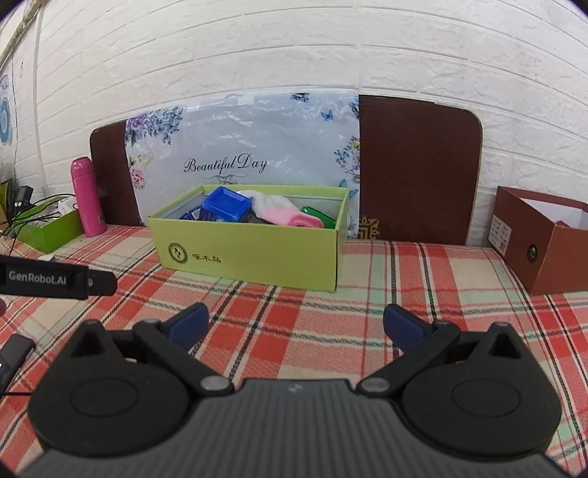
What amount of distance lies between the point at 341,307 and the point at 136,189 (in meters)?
0.510

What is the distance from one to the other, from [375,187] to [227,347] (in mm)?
332

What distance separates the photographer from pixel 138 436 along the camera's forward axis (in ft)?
0.112

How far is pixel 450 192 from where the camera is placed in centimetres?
40.6

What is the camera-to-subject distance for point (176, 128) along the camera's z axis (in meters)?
0.462

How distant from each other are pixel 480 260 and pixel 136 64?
778mm

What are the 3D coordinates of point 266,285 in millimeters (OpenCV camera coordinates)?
(-38, 64, 362)

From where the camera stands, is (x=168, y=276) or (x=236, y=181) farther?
(x=236, y=181)

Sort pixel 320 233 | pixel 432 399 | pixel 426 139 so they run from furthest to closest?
1. pixel 426 139
2. pixel 320 233
3. pixel 432 399

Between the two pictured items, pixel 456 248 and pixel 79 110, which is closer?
pixel 456 248

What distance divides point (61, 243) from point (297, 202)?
1.932ft

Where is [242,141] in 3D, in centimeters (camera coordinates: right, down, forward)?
(-9.1, -16.7, 45.1)

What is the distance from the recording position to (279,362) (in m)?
0.250

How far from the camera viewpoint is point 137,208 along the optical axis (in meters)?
0.567

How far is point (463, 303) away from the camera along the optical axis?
29.5 cm

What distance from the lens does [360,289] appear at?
0.346m

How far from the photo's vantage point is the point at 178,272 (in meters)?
0.392

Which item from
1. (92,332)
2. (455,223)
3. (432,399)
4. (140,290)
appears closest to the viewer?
(432,399)

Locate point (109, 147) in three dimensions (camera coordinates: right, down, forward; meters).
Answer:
(-0.446, -0.216, 0.523)

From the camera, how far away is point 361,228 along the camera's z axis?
47.2cm

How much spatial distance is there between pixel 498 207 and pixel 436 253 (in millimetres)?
155

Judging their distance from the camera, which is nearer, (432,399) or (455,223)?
(432,399)

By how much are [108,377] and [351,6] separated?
0.525 m
